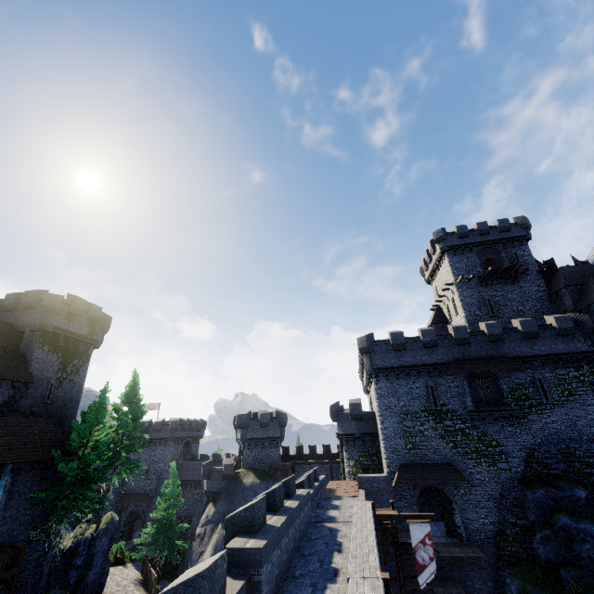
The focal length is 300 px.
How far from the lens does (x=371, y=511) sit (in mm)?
15344

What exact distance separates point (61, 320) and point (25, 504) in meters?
15.2

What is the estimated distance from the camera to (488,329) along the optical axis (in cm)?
2867

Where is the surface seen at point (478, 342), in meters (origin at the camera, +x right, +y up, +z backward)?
(17.65, -4.47, -28.89)

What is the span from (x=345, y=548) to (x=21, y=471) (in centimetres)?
2435

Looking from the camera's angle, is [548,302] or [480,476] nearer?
[480,476]

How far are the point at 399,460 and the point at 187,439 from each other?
41994 mm

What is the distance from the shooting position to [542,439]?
25.3 meters

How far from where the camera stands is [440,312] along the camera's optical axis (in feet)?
143

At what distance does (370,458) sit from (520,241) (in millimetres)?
32428

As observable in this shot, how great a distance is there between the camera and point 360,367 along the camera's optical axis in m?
40.5

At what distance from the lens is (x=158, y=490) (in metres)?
47.0

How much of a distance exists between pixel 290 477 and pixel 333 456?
28.5 meters

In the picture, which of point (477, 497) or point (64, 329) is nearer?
point (477, 497)

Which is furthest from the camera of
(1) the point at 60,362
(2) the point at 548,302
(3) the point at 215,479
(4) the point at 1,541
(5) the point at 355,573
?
(3) the point at 215,479

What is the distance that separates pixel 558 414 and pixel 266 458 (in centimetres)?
3273

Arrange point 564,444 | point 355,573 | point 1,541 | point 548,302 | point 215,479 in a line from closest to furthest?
1. point 355,573
2. point 1,541
3. point 564,444
4. point 548,302
5. point 215,479

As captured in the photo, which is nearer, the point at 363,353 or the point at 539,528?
the point at 539,528

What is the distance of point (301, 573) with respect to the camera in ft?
37.9

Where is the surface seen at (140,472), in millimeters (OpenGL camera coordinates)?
(-25851, -29073, -49094)

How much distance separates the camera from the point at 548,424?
84.0ft

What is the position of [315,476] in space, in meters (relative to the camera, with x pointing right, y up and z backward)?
(1.53, -15.15, -25.06)

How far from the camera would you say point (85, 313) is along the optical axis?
105 feet
